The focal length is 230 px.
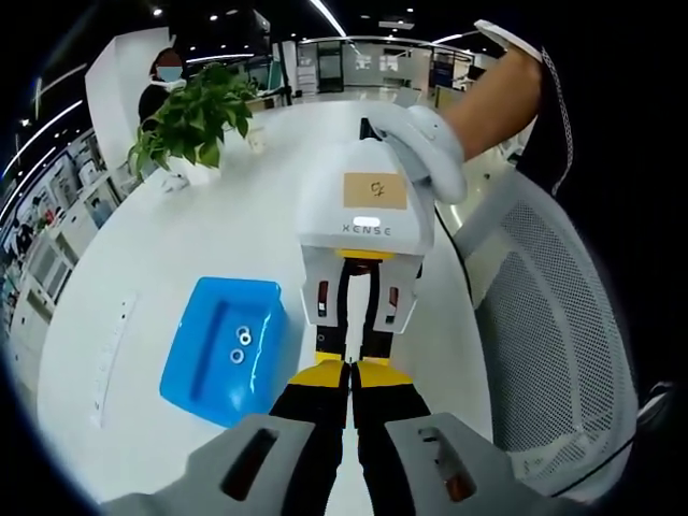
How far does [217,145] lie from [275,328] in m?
0.475

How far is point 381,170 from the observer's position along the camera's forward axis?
8.9cm

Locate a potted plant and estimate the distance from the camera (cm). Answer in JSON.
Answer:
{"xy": [194, 118], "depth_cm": 34.3}

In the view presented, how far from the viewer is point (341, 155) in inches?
3.75

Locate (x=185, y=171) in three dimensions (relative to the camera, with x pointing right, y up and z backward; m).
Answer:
(-0.491, 0.265, -0.516)

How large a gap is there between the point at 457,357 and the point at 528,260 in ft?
0.547

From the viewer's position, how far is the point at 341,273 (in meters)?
0.159

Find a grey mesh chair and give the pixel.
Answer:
(559, 324)

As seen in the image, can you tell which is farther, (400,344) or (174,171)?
(174,171)

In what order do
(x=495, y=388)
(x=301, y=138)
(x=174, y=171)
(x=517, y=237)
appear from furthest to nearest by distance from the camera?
(x=301, y=138) > (x=174, y=171) > (x=517, y=237) > (x=495, y=388)

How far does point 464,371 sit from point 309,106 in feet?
5.206

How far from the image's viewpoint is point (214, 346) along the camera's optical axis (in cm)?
24.1

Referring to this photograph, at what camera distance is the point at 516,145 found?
136.8 cm

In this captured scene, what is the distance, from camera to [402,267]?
0.507 ft

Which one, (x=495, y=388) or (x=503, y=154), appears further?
(x=503, y=154)

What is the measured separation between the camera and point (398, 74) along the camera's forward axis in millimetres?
4074

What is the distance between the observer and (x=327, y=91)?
4.839m

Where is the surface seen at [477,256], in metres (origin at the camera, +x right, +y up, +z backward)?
(0.214, 0.005, -0.334)

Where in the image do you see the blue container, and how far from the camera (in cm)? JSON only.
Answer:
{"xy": [194, 366], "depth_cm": 21.2}

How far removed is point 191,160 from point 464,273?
623 millimetres
